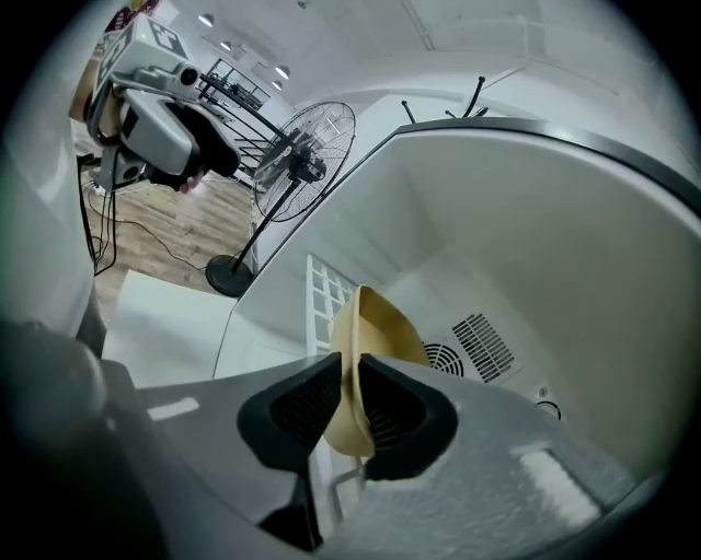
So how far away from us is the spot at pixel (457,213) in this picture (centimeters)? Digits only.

16.8

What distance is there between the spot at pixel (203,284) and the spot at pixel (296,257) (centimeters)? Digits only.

127.3

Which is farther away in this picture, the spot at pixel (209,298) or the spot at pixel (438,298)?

spot at pixel (209,298)

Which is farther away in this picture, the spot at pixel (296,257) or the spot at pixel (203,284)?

spot at pixel (203,284)

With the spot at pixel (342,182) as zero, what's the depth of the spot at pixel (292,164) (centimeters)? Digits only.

63.1

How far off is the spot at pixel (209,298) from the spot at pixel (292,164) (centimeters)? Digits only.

86.6

